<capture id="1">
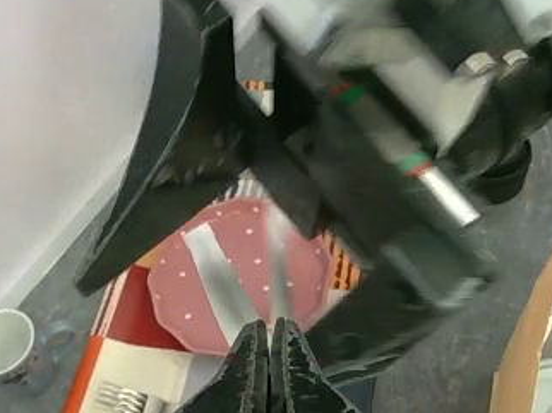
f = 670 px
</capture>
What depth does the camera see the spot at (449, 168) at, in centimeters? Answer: 17.6
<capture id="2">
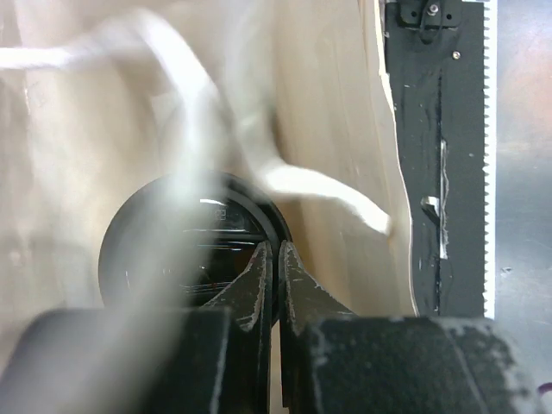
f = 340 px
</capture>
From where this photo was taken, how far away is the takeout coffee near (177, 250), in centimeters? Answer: 14.7
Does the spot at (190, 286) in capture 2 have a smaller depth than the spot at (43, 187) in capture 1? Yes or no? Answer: Yes
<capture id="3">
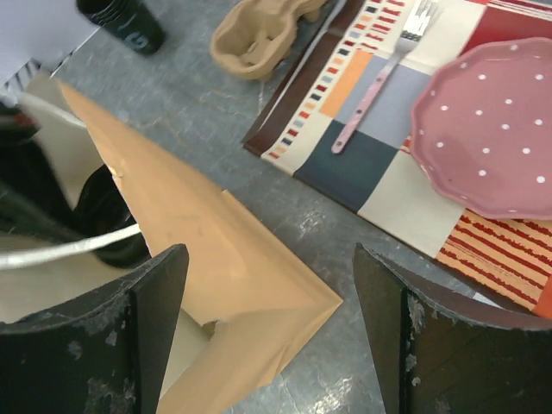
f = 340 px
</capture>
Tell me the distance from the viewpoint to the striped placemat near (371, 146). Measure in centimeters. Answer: 40.2
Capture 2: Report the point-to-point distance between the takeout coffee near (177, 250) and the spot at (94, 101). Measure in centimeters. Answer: 24.4
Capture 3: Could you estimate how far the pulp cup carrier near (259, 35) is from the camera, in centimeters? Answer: 48.1
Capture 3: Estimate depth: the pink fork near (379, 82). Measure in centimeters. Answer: 41.0
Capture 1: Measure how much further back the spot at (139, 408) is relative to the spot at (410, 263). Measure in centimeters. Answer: 49.6
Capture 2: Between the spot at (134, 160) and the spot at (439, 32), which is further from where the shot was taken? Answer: spot at (439, 32)
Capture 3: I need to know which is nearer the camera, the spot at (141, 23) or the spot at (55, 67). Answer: spot at (141, 23)
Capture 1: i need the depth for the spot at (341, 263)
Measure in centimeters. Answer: 73.2
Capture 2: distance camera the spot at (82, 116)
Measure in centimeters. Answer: 31.7
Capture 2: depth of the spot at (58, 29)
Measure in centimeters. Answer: 31.0
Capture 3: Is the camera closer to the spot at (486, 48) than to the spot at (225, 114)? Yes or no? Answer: Yes
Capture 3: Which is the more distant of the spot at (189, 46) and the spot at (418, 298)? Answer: spot at (189, 46)
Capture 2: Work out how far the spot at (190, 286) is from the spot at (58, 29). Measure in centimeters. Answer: 30.7
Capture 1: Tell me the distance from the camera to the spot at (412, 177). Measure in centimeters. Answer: 16.6
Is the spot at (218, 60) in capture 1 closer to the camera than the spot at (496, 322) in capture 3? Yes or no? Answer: No
